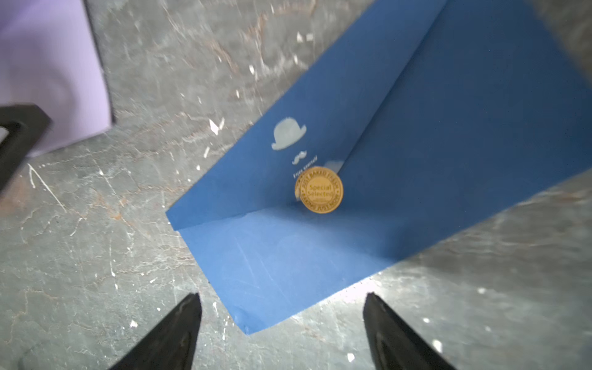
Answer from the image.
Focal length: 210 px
As the crow flies, the blue envelope at 416,160 to the round gold sticker at 319,189 is 5.0 centimeters.
The blue envelope at 416,160 is at a depth of 10.2 centimeters.
In reality, the round gold sticker at 319,189 is 2.7 centimeters wide.
The camera is separated from the round gold sticker at 319,189 by 12.0 centimeters.
